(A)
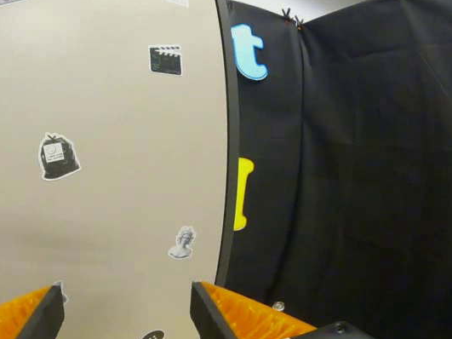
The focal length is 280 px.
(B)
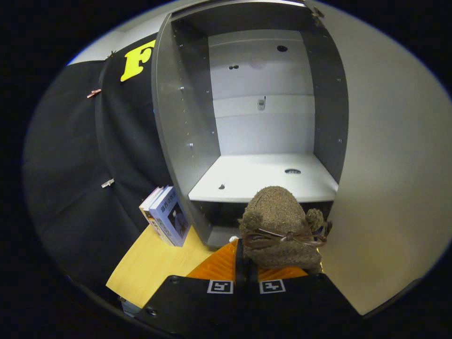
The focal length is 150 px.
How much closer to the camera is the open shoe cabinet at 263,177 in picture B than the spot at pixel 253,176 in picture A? 66.3 cm
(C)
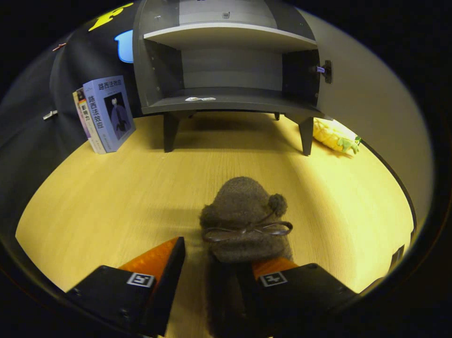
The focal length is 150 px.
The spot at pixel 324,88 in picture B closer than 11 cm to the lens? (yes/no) no
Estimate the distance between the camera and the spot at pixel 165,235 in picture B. 52.1 cm
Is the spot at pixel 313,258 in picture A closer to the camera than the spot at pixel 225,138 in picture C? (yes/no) no
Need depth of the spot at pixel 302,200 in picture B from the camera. 26.4 cm
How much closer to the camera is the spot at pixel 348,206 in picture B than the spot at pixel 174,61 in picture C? 13.7 cm
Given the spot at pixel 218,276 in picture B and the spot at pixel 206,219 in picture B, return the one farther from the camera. the spot at pixel 206,219 in picture B
